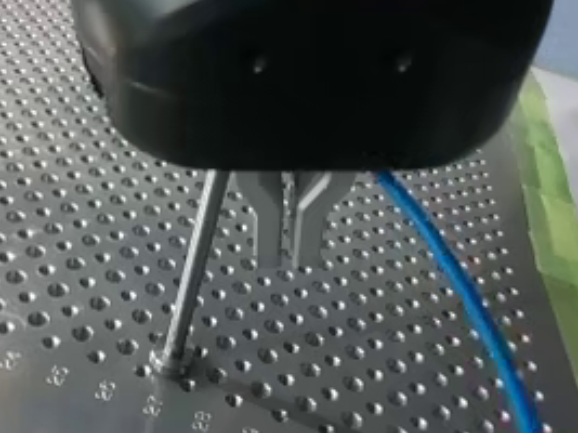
<question>What's the z-distance of the surface at column 375, row 245 from the camera? Round it.</question>
<answer>0.39m</answer>
<question>Compared to the thin upright post located at column 191, row 269, how much farther from the lens is the surface at column 33, row 139? Round it.</question>
<answer>0.14m</answer>
<question>How far does the camera sit from the surface at column 481, row 208? Round it.</question>
<answer>0.47m</answer>
<question>I'm trying to tell which is farther from the camera, the surface at column 59, row 366 or the surface at column 457, row 211.</question>
<answer>the surface at column 457, row 211</answer>
<question>So how far away from us is the surface at column 540, row 228 in this picture? Round it.</question>
<answer>0.47m</answer>
<question>Camera-to-surface at column 570, row 234 range? Round it.</question>
<answer>0.47m</answer>
<question>Distance of the thin upright post located at column 191, row 269 relative to the surface at column 570, row 234? Round it.</question>
<answer>0.32m</answer>
